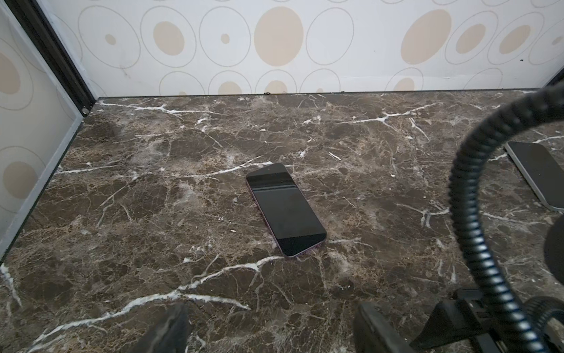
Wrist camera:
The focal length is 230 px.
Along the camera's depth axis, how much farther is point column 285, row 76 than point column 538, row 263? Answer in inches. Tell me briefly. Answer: Something like 8.8 inches.
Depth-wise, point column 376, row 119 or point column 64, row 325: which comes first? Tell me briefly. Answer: Point column 64, row 325 is in front.
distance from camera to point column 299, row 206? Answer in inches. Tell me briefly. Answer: That's 13.5 inches.
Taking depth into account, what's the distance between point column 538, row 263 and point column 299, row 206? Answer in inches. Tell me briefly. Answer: They're about 13.2 inches apart.
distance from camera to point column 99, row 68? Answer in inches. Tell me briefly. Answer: Its depth is about 18.5 inches.
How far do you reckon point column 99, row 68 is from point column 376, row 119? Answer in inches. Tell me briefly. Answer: My estimate is 23.5 inches.
